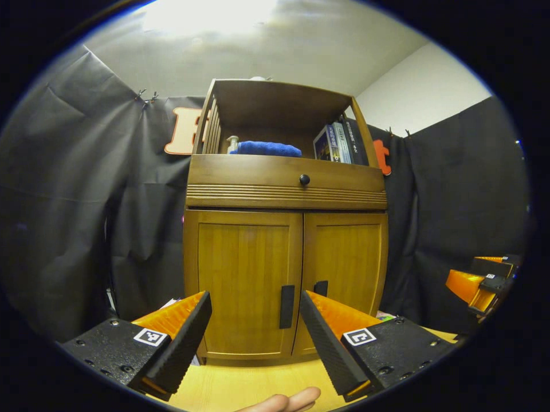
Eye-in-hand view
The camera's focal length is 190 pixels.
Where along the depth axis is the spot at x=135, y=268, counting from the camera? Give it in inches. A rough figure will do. Close to 21 in.
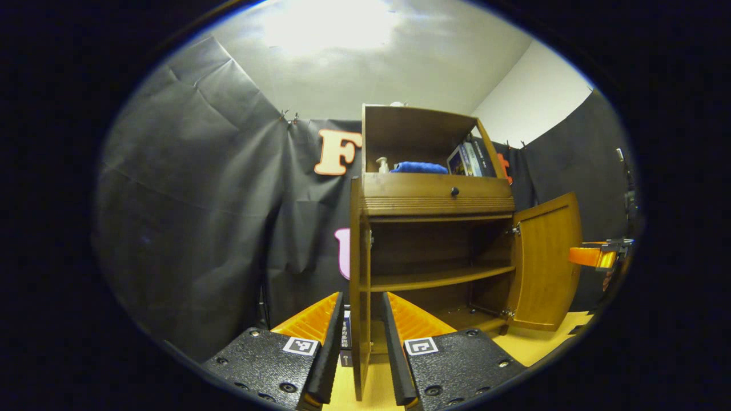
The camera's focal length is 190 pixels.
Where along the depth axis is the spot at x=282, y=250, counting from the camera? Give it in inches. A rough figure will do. Close to 26 in.
